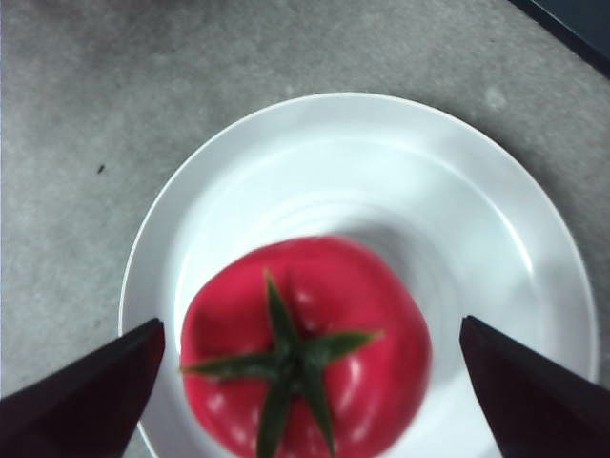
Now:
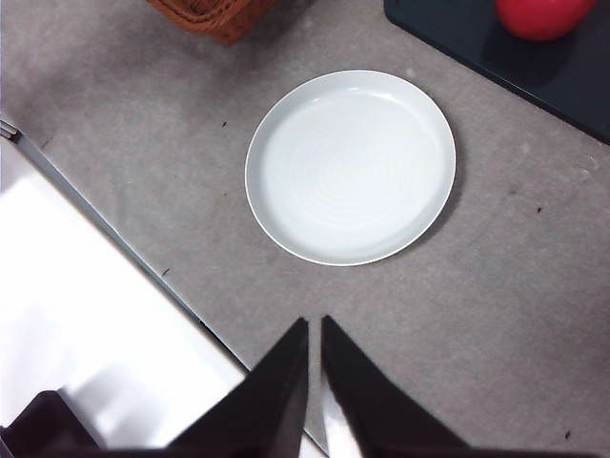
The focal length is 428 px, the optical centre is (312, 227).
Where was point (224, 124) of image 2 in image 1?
[100, 170]
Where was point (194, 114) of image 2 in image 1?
[48, 141]
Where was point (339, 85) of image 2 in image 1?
[331, 118]
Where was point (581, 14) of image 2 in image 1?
out of view
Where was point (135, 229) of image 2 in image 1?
out of view
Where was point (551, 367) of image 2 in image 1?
out of view
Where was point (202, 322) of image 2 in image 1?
out of view
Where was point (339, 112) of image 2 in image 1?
[328, 178]
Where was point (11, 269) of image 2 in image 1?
out of view
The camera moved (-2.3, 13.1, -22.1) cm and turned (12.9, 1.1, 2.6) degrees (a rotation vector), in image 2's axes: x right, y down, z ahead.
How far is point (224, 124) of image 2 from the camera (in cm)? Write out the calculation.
In image 1: (100, 170)
Lens distortion: small
Without the rotation = (100, 170) rotated by (-12.9, -1.1, -2.6) degrees = (90, 277)
Shift in y = 277 - 124 = 153 px
Pixels from centre = 277 - 227 = 50 px
Depth = (focal length * move down - pixels from centre * move ahead) / shift = (428 * 13.1 - 50 * (-22.1)) / 153 = (5606.8 - (-1105)) / 153 = 6711.8 / 153 = 43.9 cm
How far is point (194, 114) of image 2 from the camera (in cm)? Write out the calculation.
In image 1: (48, 141)
Lens distortion: small
Without the rotation = (48, 141) rotated by (-12.9, -1.1, -2.6) degrees = (40, 250)
Shift in x = 40 - 194 = -154 px
Pixels from centre = 40 - 312 = -272 px
Depth = (focal length * move right - pixels from centre * move ahead) / shift = (428 * (-2.3) - (-272) * (-22.1)) / (-154) = (-984.4 - 6011.2) / (-154) = -6995.6 / (-154) = 45.4 cm
